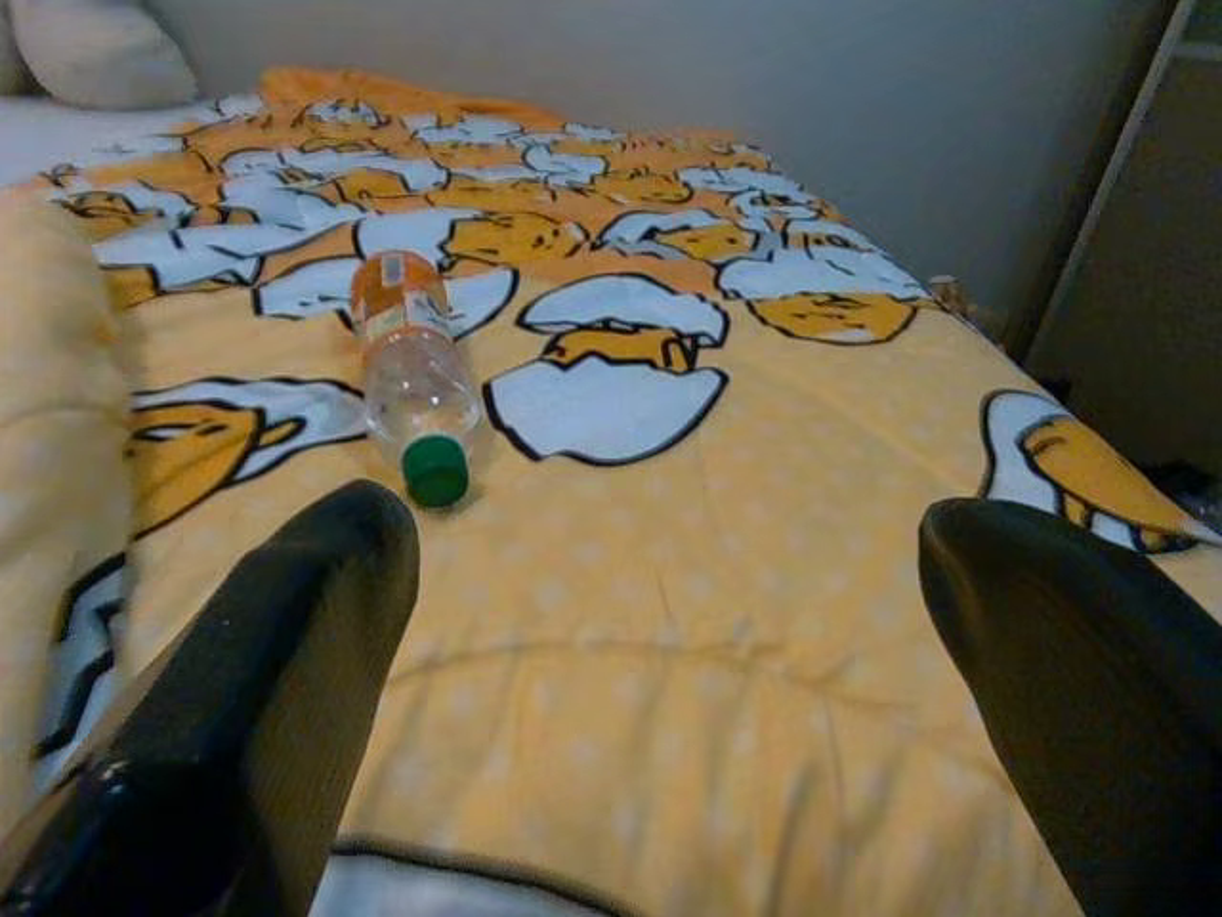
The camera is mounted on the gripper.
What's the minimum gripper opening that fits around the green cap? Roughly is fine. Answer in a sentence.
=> It measures about 1 inch.
